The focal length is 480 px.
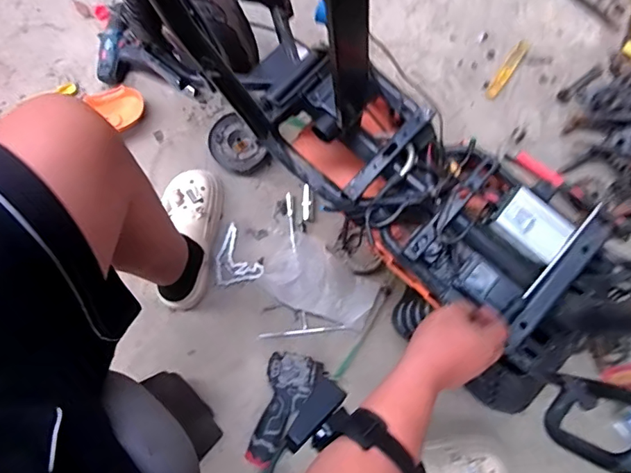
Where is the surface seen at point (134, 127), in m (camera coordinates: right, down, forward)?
(-0.419, -0.253, 1.113)

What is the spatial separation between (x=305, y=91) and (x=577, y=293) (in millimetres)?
508

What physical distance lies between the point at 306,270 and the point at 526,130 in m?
0.579

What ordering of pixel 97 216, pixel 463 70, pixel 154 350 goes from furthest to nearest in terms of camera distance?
pixel 463 70 → pixel 154 350 → pixel 97 216

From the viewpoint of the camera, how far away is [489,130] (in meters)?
1.067

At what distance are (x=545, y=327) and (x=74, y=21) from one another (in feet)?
4.032

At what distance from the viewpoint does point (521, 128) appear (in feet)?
3.477

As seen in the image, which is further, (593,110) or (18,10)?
(18,10)

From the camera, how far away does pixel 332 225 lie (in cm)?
104.0

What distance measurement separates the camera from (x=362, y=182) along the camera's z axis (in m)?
0.719

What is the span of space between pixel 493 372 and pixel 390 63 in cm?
72.0

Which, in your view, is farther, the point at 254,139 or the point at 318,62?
the point at 254,139

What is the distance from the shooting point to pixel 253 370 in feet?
3.255

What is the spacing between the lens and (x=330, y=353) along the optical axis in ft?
3.223

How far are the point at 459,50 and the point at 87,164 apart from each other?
0.909 m

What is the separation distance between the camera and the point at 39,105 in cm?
48.5

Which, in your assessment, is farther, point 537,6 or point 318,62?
point 537,6

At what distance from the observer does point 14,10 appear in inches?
46.47

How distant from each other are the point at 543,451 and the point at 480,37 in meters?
0.902

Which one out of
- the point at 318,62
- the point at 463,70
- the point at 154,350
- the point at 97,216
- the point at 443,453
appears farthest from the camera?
the point at 463,70

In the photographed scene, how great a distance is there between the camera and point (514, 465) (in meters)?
0.944

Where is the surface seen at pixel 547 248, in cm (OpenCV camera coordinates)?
(33.6, 1.8, 69.7)

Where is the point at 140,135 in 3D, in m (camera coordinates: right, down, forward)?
(-0.404, -0.233, 1.111)
